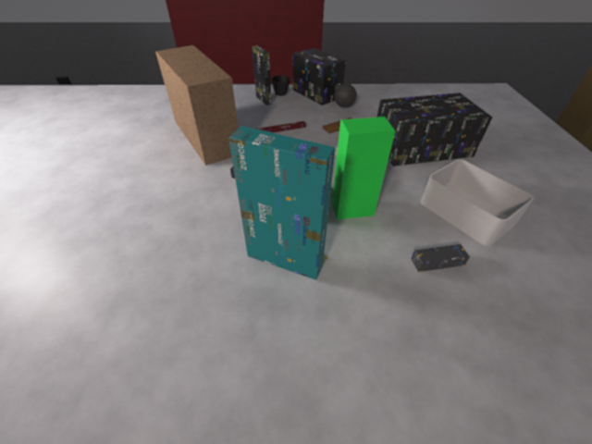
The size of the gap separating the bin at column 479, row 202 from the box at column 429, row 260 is 4.8 centimeters.
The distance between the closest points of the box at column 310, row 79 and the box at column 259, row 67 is 9.3 centimeters.
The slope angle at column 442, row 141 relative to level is 90°.
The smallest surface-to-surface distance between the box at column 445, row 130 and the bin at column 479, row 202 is 7.2 centimeters.
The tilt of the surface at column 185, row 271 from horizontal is 0°.
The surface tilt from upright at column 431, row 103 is 90°.
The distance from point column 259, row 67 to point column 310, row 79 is 13.2 centimeters.
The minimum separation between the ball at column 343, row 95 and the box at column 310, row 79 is 1.1 centimeters.
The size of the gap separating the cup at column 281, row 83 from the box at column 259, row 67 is 2.8 centimeters.
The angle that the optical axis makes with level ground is 45°.
